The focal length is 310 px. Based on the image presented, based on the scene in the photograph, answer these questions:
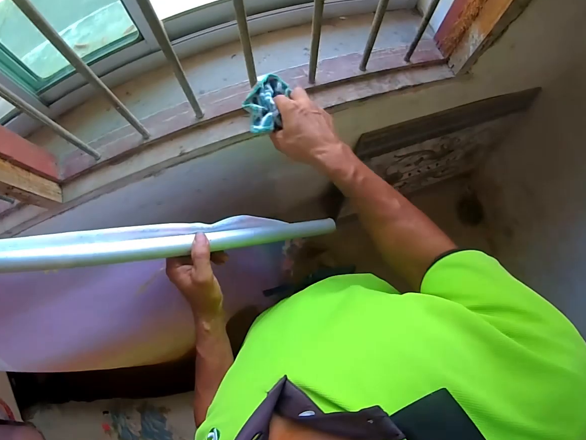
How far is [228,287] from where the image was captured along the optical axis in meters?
1.046

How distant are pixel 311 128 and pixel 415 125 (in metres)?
0.508

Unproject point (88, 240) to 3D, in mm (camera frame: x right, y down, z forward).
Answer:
(-264, 30, 337)

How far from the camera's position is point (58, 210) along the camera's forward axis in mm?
496

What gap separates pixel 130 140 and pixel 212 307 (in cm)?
32.8

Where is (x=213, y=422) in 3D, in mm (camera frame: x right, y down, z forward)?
(-71, 194, 241)

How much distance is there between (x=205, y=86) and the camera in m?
0.548

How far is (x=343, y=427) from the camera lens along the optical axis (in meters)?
0.155

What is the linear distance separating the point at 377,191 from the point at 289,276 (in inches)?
12.01

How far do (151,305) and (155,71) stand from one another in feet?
1.621

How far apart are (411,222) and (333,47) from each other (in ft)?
1.361

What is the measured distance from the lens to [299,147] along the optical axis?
0.418m

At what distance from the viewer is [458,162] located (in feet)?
4.127

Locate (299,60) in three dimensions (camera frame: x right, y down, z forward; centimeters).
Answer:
(1.7, -31.0, 54.6)

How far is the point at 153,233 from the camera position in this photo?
0.384 meters

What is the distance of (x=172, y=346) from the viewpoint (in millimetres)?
911

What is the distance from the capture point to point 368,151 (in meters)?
0.861
